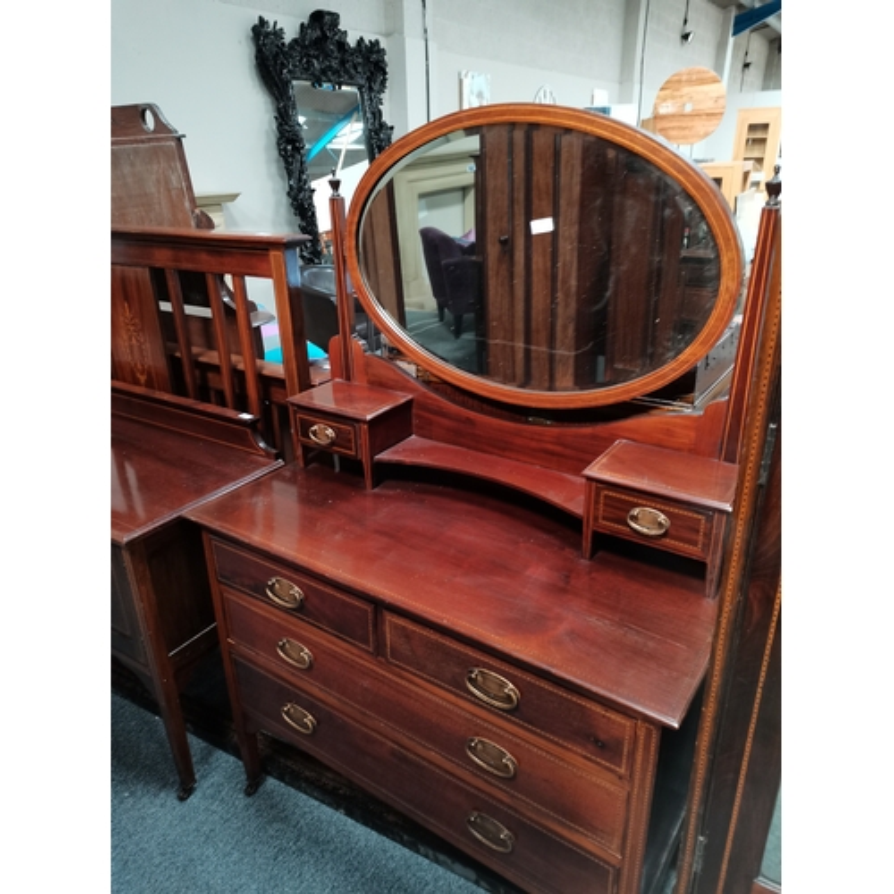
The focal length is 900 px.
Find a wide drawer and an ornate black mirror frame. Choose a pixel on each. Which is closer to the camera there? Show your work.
Wide drawer: at (440, 728), depth ≈ 162.0 cm
Ornate black mirror frame: at (317, 68), depth ≈ 442.0 cm
Compare the depths: 162.0 < 442.0
Answer: wide drawer
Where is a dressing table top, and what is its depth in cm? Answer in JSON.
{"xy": [489, 580], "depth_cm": 157.1}
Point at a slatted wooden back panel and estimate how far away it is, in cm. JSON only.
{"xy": [217, 338], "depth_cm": 212.6}
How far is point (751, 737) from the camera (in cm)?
114.8
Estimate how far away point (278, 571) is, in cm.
173.1
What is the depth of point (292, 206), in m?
4.646
